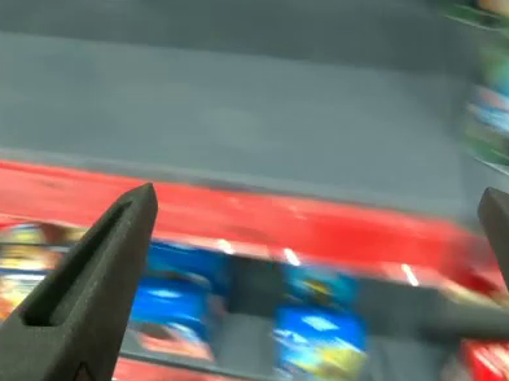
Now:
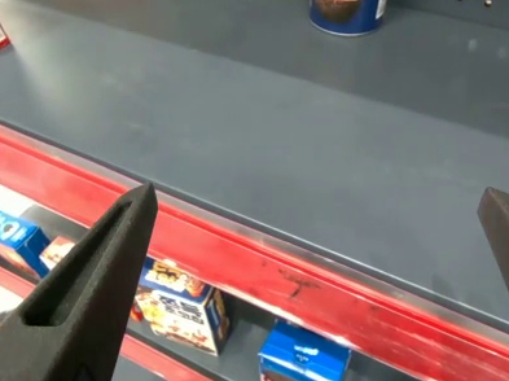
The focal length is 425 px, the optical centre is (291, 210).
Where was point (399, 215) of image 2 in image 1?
[151, 121]
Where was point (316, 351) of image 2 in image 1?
[178, 293]
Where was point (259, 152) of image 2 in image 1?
[25, 93]
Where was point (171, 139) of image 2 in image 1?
out of view
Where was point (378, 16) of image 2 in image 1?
out of view
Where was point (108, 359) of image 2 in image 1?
on the gripper
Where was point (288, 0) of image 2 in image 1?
out of view
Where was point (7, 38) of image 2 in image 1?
out of view
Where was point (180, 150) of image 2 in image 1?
out of view
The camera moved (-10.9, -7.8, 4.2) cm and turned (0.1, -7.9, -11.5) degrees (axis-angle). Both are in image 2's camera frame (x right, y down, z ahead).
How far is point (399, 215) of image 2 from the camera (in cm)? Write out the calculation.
In image 1: (151, 121)
Lens distortion: small
With the camera's turn undone = (151, 121) rotated by (-0.1, 7.9, 11.5) degrees = (233, 105)
Disparity in x = 233 - 399 = -166 px
Pixels from centre = 233 - 291 = -58 px
Depth = (focal length * move right - pixels from centre * move ahead) / disparity = (425 * (-10.9) - (-58) * 4.2) / (-166) = (-4632.5 - (-243.6)) / (-166) = -4388.9 / (-166) = 26.4 cm
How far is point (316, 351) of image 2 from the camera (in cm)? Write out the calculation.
In image 1: (178, 293)
Lens distortion: small
With the camera's turn undone = (178, 293) rotated by (-0.1, 7.9, 11.5) degrees = (225, 274)
Disparity in x = 225 - 316 = -91 px
Pixels from centre = 225 - 291 = -66 px
Depth = (focal length * move right - pixels from centre * move ahead) / disparity = (425 * (-10.9) - (-66) * 4.2) / (-91) = (-4632.5 - (-277.2)) / (-91) = -4355.3 / (-91) = 47.9 cm
